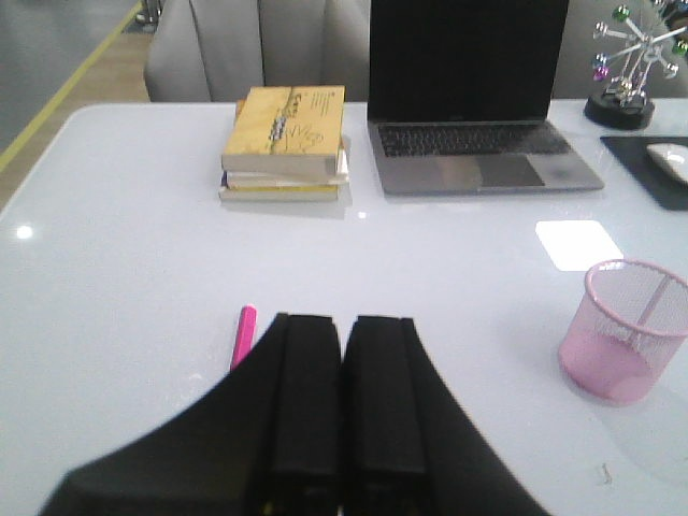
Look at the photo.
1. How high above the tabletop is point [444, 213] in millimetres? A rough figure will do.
It's 0mm up.
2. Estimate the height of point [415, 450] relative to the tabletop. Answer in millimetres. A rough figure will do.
Its height is 325mm.
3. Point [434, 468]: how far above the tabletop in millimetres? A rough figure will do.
It's 327mm up.
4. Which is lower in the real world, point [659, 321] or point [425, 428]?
Point [659, 321] is lower.
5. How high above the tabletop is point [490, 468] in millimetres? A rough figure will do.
Its height is 326mm.
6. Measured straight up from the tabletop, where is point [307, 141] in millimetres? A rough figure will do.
It's 67mm up.
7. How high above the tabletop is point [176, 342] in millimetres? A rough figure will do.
Its height is 0mm.
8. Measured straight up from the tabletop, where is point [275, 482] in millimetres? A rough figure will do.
It's 323mm up.
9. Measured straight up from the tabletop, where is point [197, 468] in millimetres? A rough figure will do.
Its height is 332mm.
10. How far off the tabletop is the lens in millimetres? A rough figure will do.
It's 395mm up.
